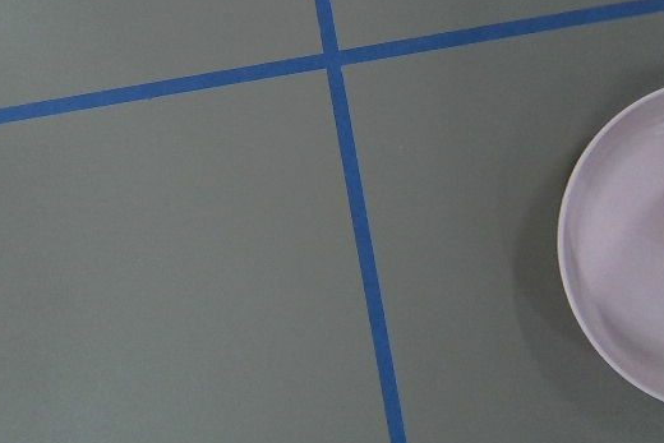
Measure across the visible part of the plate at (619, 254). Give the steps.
Real size ≈ 15.4 cm
Edges: (620, 114), (620, 373)
Apparent size = 373 - 114 = 259 px
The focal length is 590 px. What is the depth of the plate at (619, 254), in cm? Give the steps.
Distance = focal length × real size / apparent size = 590 × 15.4 / 259 = 35.1 cm
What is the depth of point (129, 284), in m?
0.391
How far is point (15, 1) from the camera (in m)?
0.401
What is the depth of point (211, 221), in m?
0.390
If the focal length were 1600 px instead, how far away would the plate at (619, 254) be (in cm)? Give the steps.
Distance = focal length × real size / apparent size = 1600 × 15.4 / 259 = 95.1 cm
